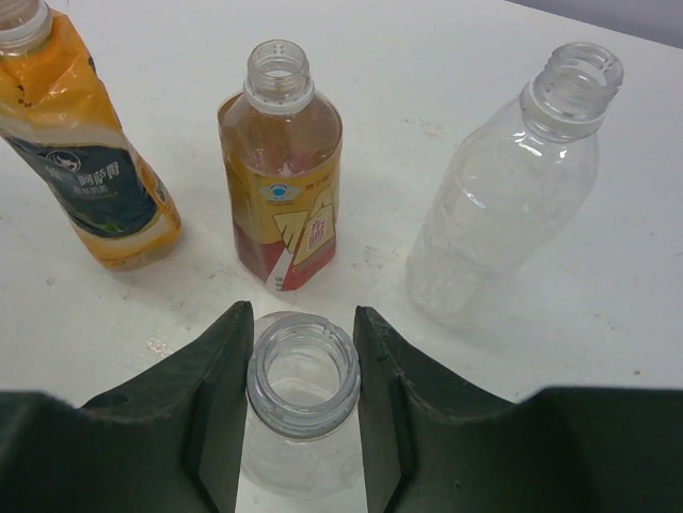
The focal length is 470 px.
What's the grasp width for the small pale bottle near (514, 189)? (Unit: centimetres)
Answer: approx. 6.0 centimeters
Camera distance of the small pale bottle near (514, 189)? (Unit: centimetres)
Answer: approx. 20.2 centimeters
